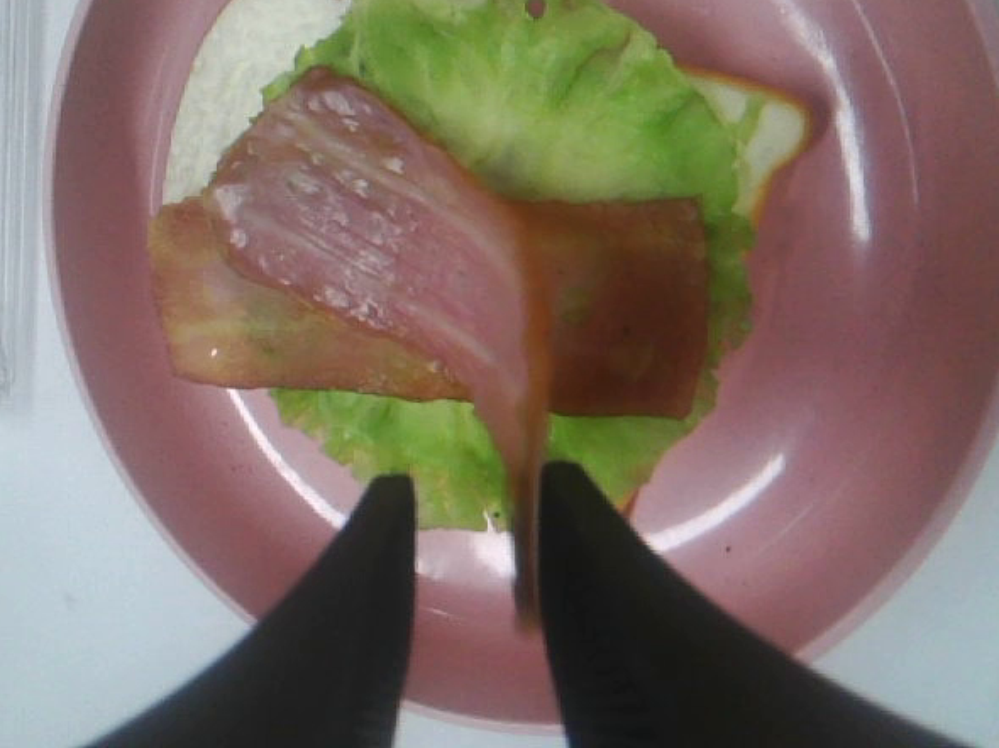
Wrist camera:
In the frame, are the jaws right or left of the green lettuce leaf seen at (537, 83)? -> left
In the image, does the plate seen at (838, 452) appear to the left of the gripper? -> no
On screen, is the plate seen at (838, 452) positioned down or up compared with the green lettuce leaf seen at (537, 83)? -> down
